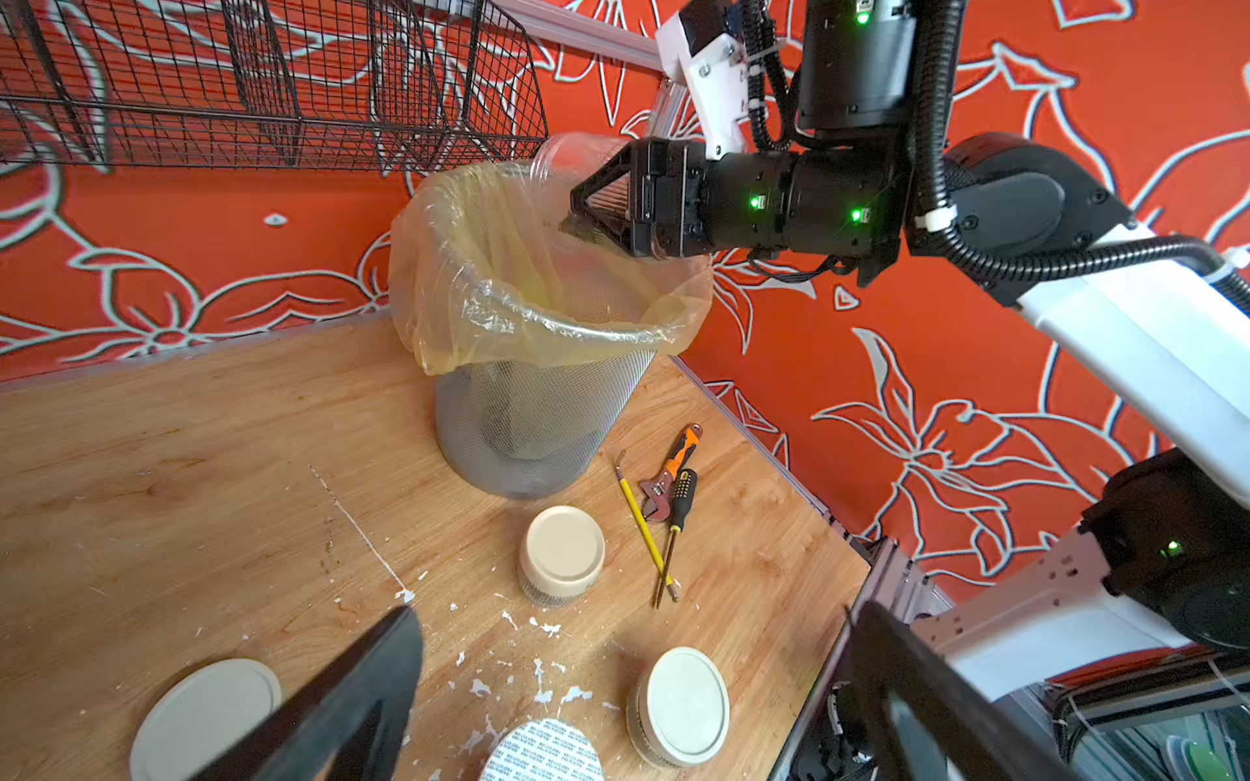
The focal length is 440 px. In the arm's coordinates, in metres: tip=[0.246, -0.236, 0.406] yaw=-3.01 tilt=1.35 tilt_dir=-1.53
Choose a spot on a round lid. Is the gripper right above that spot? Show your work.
Round lid: pixel (544, 750)
Going straight down, the gripper lands: below the picture
Offset right in the picture ≈ 0.042 m
Offset up in the picture ≈ 0.031 m
Picture right, in the arm's axes = (cos(yaw), sin(yaw)) = (cos(-3.01), sin(-3.01)) = (-0.991, -0.131)
Picture up, in the arm's axes = (-sin(yaw), cos(yaw)) = (0.131, -0.991)
Move = offset right × picture right + offset up × picture up = 0.042 × (-0.991, -0.131) + 0.031 × (0.131, -0.991) = (-0.038, -0.036) m
New position = tip + move = (0.246, -0.236) + (-0.038, -0.036) = (0.208, -0.272) m
Distance to move = √((-0.038)² + (-0.036)²) = 0.052 m
Lined up (within 0.02 m)? 0.052 ≥ 0.02, so no
